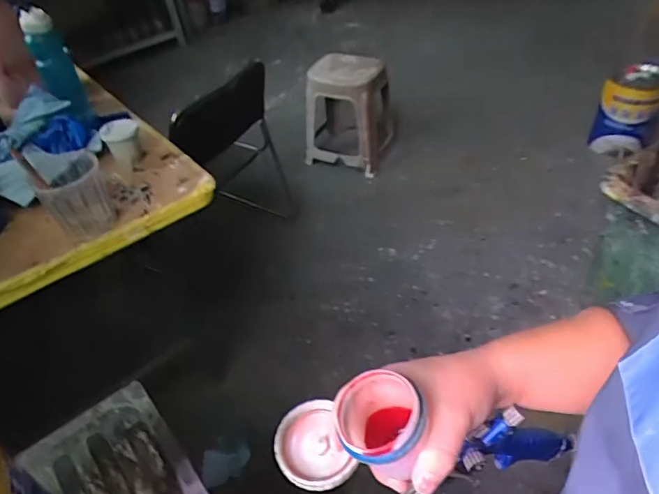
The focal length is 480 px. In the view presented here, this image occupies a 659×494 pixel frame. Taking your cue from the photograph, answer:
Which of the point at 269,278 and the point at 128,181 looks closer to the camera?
the point at 128,181

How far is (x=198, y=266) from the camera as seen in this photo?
183.0 centimetres

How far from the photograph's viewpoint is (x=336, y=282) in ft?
5.857

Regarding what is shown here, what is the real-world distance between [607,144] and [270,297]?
60.36 inches

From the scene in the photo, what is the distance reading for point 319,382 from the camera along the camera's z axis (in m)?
1.619

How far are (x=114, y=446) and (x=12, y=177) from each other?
0.550 m

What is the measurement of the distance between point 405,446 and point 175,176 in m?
0.756

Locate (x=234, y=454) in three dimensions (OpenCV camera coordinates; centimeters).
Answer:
(-26.2, 57.1, 132.9)

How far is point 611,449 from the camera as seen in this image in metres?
0.266

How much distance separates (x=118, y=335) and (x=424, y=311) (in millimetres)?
1203

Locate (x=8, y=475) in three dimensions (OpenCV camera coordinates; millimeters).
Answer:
(-259, 185, 391)

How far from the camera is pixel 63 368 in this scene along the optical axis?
193.1 centimetres

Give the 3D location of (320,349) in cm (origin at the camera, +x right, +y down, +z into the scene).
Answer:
(-3.1, 34.1, 161.2)

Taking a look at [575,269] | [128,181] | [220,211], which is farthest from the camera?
[220,211]

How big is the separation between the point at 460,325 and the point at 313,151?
46.74 inches

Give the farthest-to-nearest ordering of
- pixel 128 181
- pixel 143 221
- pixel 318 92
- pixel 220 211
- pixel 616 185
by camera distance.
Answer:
pixel 318 92, pixel 220 211, pixel 616 185, pixel 128 181, pixel 143 221

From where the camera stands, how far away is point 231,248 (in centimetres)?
185.9

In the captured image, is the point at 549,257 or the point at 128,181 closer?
the point at 128,181

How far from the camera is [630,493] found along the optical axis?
0.816 feet

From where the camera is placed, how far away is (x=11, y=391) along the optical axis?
1.858 meters

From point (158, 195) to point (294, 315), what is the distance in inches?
36.96

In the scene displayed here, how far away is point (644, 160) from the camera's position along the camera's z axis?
1.307 m

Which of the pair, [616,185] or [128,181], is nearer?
[128,181]
